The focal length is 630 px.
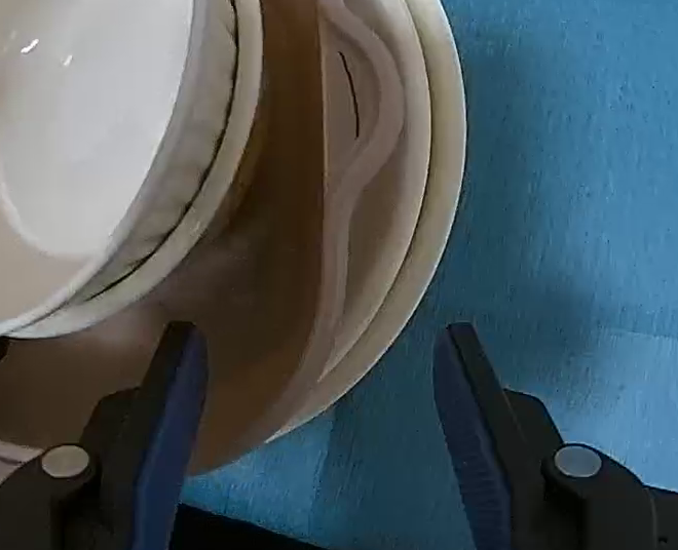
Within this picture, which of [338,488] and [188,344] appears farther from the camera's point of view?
[338,488]

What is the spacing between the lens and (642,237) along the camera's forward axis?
0.192 m

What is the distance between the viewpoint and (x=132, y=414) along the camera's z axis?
0.091 m

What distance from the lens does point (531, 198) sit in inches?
7.79

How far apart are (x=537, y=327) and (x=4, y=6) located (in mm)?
181

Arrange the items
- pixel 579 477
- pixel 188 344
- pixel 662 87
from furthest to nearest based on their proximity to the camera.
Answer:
pixel 662 87 > pixel 188 344 > pixel 579 477

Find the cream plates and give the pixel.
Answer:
(421, 136)

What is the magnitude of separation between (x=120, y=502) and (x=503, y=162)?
0.163m

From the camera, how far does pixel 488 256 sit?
0.200m

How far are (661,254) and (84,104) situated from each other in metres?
0.179

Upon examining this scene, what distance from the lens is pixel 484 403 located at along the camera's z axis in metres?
0.096

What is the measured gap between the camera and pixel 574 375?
0.196 meters

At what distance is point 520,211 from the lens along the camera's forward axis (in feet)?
0.651

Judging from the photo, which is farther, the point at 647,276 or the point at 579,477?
the point at 647,276

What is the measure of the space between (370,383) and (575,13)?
14.4cm

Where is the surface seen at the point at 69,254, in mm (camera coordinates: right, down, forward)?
(-60, -3, 131)

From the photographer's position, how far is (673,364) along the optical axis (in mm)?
190

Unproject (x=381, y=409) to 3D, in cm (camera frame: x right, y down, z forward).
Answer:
(1.4, 4.5, 20.6)
